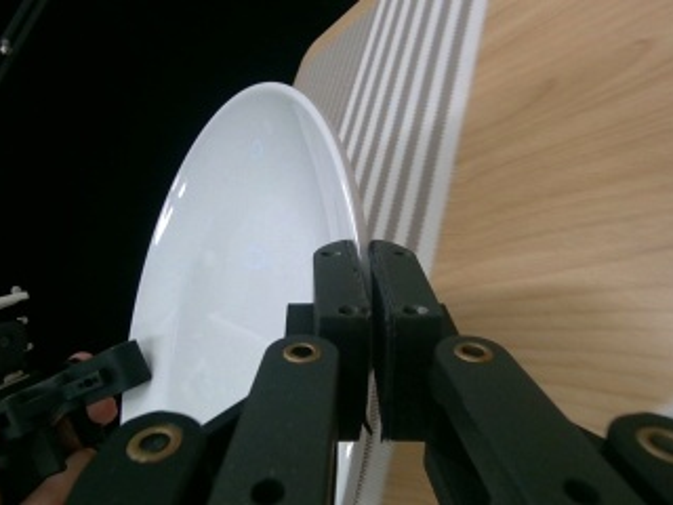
the surface at <640, 264> distance from viewpoint: 16 centimetres
depth of the surface at <568, 104>: 22 centimetres
camera-to-surface at <356, 371> distance: 8 centimetres
camera-to-surface at <156, 348> distance: 24 centimetres
viewer distance to the surface at <476, 236>: 23 centimetres
